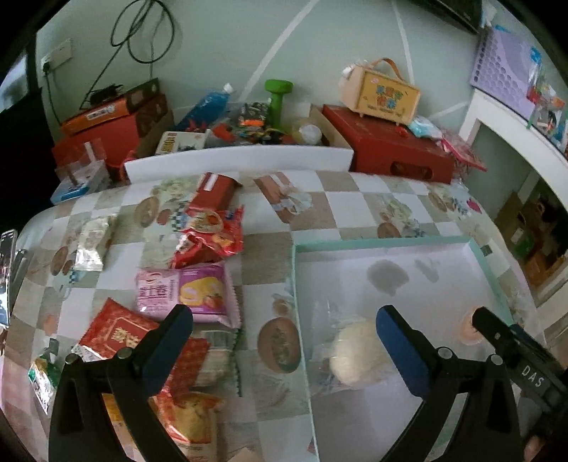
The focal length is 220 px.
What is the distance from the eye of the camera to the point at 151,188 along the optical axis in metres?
0.280

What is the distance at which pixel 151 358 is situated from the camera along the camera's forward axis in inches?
2.41

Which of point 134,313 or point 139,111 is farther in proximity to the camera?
point 139,111

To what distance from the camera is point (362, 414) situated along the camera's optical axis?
0.453 feet

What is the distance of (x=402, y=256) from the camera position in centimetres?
24.8

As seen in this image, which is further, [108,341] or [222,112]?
[222,112]

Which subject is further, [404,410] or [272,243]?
[272,243]

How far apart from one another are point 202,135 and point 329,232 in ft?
1.139

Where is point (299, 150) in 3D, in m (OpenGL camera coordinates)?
(0.027, 0.154, -0.334)

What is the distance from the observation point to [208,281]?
177 mm

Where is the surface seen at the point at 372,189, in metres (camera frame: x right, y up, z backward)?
(0.145, 0.089, -0.327)

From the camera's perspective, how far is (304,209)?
28.5 centimetres

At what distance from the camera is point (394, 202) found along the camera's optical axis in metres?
0.315

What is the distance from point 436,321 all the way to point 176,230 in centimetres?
33.0

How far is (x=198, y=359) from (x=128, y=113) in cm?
48.2

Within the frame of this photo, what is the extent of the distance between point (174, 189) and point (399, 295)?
325 mm

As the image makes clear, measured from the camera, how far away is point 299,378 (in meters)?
0.162

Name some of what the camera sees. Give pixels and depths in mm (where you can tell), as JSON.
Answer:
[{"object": "pink cake pack", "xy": [185, 291], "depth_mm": 168}, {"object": "yellow carry case", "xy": [382, 94], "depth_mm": 431}, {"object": "mint-rimmed white tray", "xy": [383, 243], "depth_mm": 233}, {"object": "red box", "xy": [391, 150], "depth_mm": 405}, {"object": "silver pack", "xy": [94, 242]}, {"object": "clear wrapper", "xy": [351, 352]}]
